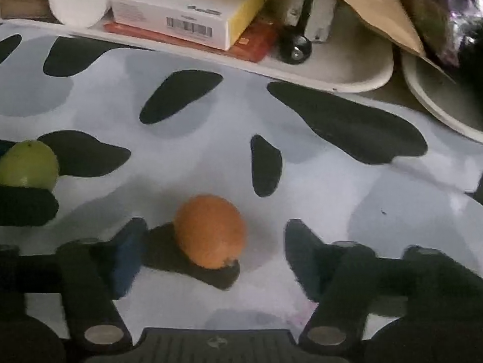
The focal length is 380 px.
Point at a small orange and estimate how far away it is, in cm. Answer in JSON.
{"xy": [209, 226], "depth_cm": 15.5}
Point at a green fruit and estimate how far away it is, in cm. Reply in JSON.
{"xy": [31, 162], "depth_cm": 15.9}
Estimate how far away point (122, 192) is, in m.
0.188
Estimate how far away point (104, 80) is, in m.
0.232
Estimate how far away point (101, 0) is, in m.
0.289
